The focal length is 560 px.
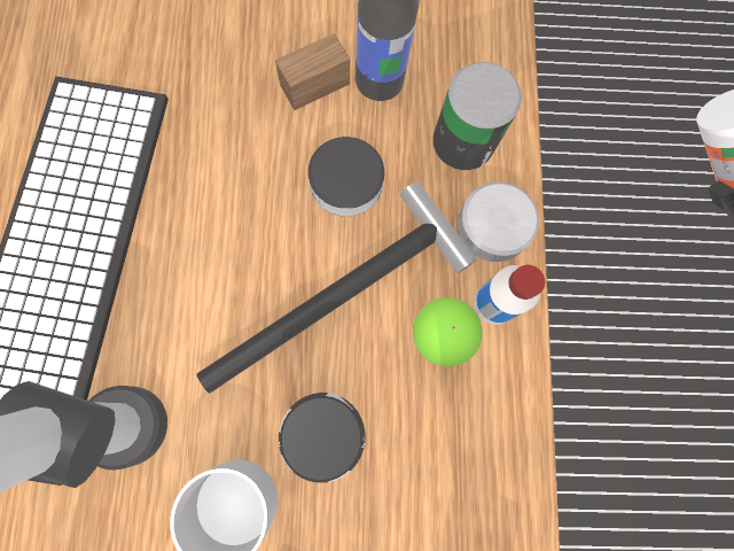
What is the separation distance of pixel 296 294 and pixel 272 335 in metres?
0.059

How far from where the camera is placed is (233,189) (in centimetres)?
63.7

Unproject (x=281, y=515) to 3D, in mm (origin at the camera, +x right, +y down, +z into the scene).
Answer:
(-86, 242, 561)

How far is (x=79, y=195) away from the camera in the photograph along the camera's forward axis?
2.002ft

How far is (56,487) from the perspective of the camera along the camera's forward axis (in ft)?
1.831

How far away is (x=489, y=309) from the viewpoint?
572 mm

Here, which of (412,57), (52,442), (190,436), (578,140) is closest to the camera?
(52,442)

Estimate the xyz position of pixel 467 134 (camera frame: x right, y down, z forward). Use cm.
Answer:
(10.3, -14.4, 57.2)

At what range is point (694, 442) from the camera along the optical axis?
1.302 meters

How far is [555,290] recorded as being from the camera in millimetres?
1371

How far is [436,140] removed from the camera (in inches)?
25.14

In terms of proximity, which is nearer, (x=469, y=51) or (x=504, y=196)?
(x=504, y=196)

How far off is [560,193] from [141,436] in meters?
1.199

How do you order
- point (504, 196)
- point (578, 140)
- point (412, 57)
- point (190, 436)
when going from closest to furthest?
point (190, 436)
point (504, 196)
point (412, 57)
point (578, 140)

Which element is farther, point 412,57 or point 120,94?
point 412,57

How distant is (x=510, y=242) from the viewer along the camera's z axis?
60.1cm

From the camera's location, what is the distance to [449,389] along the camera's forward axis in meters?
0.597

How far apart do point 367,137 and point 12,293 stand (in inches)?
16.65

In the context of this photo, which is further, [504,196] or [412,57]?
[412,57]

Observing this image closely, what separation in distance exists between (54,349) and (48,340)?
0.038 feet

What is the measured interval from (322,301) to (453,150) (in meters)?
0.219

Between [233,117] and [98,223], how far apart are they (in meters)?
0.194

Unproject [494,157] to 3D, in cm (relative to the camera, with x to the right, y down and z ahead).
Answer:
(15.2, -14.0, 66.1)
